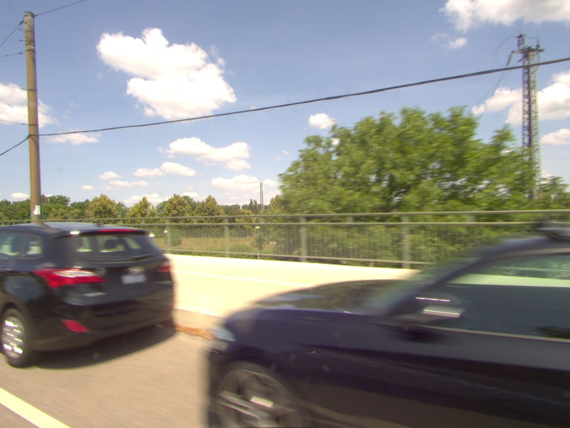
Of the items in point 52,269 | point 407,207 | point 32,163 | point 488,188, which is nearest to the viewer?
point 52,269

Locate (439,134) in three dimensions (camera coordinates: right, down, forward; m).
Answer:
(4.83, -2.37, 11.10)

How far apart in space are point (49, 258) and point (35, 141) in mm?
17904

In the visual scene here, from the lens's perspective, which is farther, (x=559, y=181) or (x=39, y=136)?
(x=39, y=136)

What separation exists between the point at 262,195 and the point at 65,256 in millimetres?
74267

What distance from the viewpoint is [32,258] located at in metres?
3.71

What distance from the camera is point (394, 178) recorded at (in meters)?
10.6

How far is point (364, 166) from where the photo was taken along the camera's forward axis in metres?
9.97

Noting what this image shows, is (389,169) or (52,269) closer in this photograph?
(52,269)

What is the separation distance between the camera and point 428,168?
13881 millimetres

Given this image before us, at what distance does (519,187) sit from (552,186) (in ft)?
7.38

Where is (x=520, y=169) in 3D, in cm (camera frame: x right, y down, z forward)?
(708, -129, 1076)

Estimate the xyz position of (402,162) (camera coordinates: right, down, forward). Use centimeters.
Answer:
(356, -150, 1078)

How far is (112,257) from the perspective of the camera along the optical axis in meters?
3.96

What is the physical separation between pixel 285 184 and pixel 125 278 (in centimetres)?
674

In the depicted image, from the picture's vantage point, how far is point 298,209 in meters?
9.69

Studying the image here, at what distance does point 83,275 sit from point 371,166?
8.02 metres

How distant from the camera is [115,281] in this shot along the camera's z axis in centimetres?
379

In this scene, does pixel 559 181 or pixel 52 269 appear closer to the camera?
pixel 52 269

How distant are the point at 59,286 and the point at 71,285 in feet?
0.35

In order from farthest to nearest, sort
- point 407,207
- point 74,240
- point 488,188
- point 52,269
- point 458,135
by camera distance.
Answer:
point 488,188 → point 458,135 → point 407,207 → point 74,240 → point 52,269

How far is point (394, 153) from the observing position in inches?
501

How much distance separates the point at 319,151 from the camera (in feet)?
47.2
